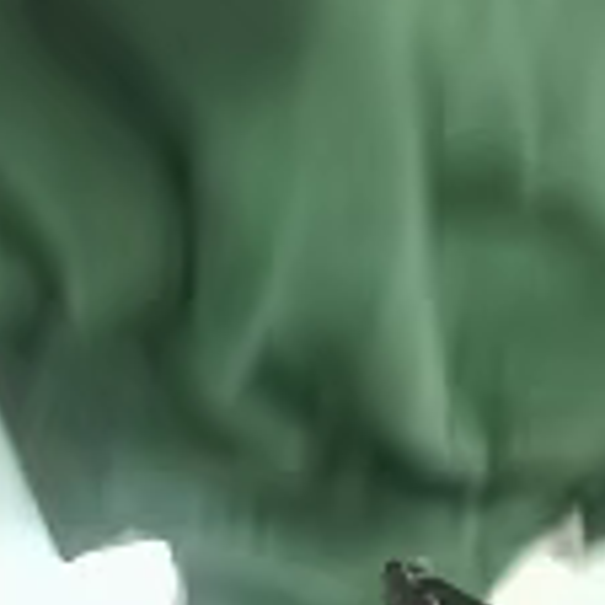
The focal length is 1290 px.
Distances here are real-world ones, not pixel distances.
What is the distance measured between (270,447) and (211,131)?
98 millimetres

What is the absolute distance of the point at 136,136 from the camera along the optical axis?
1.033 feet

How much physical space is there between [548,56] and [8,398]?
0.674ft

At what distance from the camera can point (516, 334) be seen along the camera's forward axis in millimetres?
441

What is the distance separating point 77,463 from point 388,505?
0.128 meters

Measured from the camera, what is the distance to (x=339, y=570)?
0.414 metres

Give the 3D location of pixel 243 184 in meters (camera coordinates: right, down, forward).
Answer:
(-0.016, -0.031, 0.341)

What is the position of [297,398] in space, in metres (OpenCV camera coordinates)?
(-0.002, 0.028, 0.378)

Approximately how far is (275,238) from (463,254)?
0.280 feet

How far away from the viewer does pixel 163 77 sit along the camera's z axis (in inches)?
12.38

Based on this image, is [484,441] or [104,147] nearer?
[104,147]

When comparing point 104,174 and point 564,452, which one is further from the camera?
point 564,452

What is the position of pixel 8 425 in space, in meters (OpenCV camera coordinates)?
(-0.072, 0.030, 0.310)

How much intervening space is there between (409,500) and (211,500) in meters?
0.086

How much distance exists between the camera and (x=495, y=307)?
43.0 cm

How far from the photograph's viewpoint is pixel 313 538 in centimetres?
40.1

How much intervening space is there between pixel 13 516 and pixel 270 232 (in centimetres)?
10.1

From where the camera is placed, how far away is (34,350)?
0.311 m

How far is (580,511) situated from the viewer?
0.509m

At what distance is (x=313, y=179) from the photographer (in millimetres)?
353
